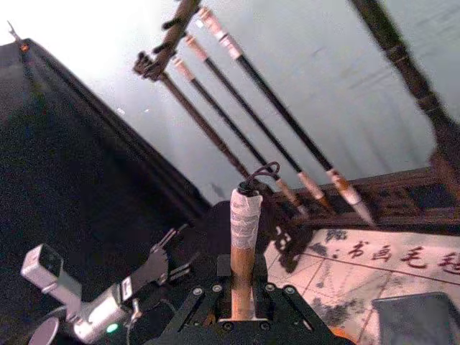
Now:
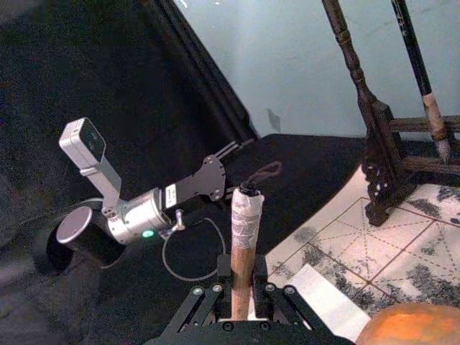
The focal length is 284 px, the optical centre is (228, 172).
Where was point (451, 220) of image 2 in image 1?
[332, 256]
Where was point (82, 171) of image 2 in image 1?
[44, 289]
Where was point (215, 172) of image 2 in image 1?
[160, 259]
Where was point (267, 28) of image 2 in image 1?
[189, 125]
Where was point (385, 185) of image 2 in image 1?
[288, 239]
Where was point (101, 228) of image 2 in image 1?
[69, 335]
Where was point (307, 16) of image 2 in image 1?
[213, 117]
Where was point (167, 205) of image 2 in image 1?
[125, 298]
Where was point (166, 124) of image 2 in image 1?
[124, 215]
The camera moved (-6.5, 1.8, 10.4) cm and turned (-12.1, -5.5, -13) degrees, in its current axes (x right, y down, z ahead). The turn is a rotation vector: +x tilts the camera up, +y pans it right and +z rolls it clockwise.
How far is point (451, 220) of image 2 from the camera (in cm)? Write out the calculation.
Same point in image 1: (332, 256)
Lens distortion: small
With the camera's turn undone = (332, 256) rotated by (12.1, 5.5, 13) degrees = (343, 220)
Shift in x = 343 - 451 = -108 px
Pixels from centre = 343 - 228 = 115 px
Depth = (focal length · move right - pixels from centre · move ahead) / shift = (284 · (-6.5) - 115 · 10.4) / (-108) = (-1846 - 1196) / (-108) = -3042 / (-108) = 28.2 cm
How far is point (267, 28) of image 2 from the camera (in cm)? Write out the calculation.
Same point in image 1: (189, 125)
Lens distortion: small
With the camera's turn undone = (189, 125) rotated by (12.1, 5.5, 13) degrees = (234, 56)
Shift in x = 234 - 267 = -33 px
Pixels from centre = 234 - 228 = 6 px
Depth = (focal length · move right - pixels from centre · move ahead) / shift = (284 · (-6.5) - 6 · 10.4) / (-33) = (-1846 - 62.4) / (-33) = -1908.4 / (-33) = 57.8 cm
